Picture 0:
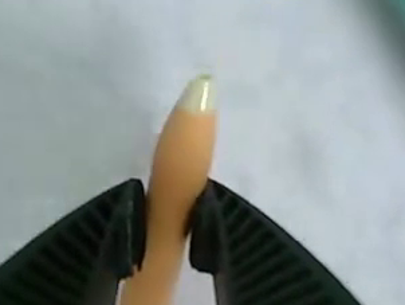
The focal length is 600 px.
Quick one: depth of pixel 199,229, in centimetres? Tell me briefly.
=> Close to 12.5 cm.
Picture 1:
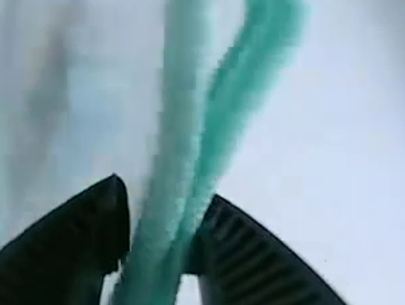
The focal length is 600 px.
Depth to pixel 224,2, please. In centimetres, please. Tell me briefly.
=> Somewhere near 40.7 cm.
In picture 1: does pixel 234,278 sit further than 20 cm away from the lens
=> no
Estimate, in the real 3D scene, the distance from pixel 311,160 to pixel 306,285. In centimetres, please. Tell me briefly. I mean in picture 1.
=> 32.8 cm
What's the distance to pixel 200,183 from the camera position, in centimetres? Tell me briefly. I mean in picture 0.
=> 13.1 cm.
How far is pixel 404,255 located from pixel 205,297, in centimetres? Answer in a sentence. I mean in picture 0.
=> That's roughly 6.0 cm.
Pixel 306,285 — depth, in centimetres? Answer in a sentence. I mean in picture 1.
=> Its depth is about 10.2 cm.
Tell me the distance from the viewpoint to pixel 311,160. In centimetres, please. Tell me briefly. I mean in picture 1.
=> 42.5 cm or so.
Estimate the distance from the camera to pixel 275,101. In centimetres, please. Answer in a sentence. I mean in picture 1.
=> Its depth is about 41.6 cm.
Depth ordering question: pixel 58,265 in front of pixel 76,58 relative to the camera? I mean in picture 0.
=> yes
